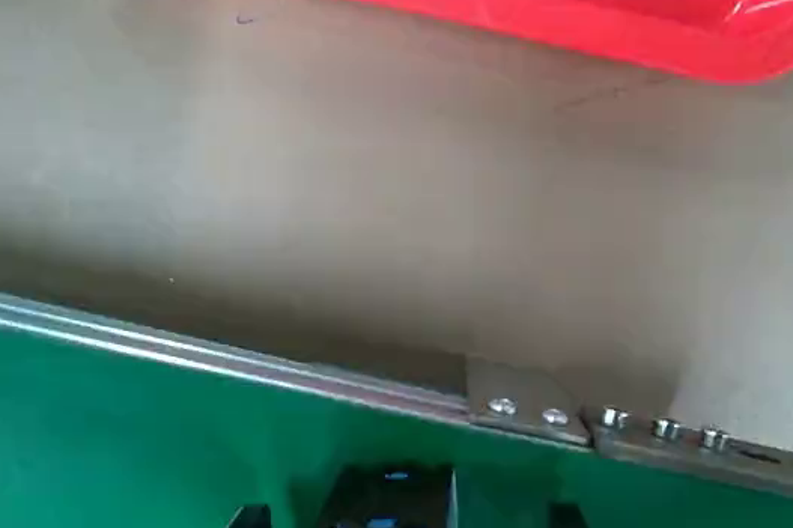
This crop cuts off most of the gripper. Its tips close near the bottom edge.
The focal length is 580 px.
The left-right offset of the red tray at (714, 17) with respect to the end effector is 9.8 cm to the right.
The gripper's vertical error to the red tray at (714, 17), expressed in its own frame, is 15.0 cm up.
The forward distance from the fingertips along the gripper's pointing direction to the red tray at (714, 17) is 5.8 cm.
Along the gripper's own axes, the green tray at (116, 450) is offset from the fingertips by 8.1 cm to the left, 1.8 cm up and 0.2 cm forward.
